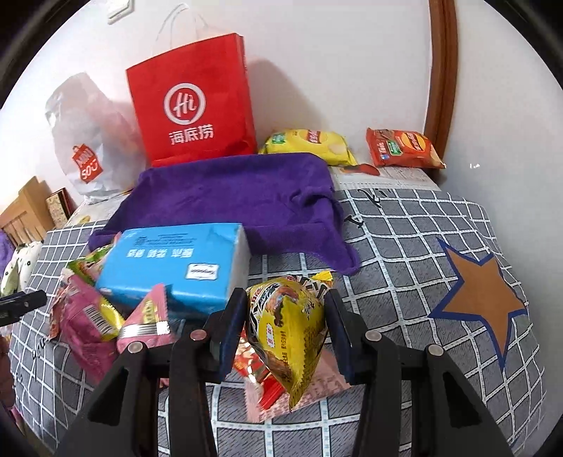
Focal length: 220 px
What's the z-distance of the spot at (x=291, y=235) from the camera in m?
0.227 m
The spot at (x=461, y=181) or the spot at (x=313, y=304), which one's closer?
the spot at (x=313, y=304)
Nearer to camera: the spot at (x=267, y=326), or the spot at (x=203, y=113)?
the spot at (x=267, y=326)
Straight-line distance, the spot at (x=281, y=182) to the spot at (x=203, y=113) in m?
0.200 m
